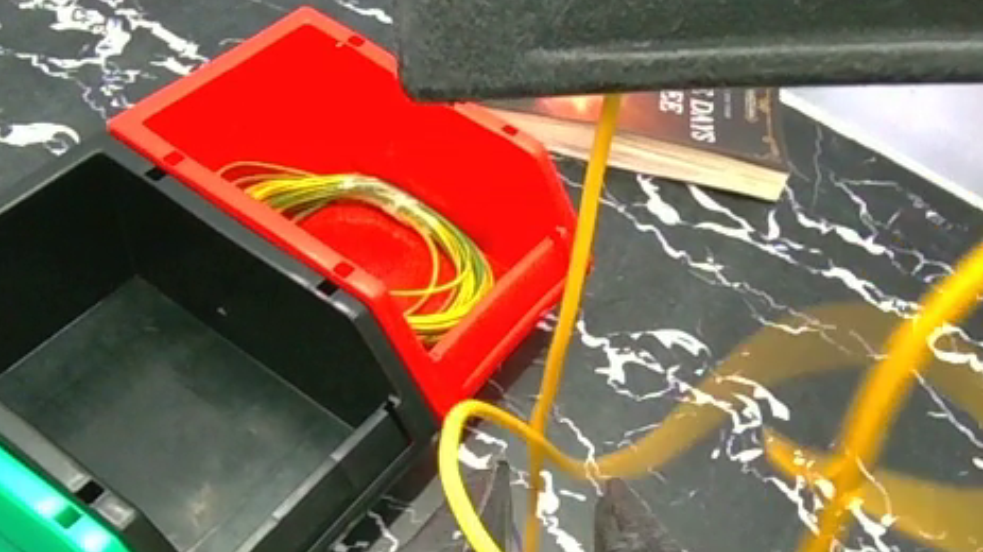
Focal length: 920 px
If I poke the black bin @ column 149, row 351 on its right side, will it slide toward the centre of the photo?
No.

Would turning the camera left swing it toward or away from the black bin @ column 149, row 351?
Toward.

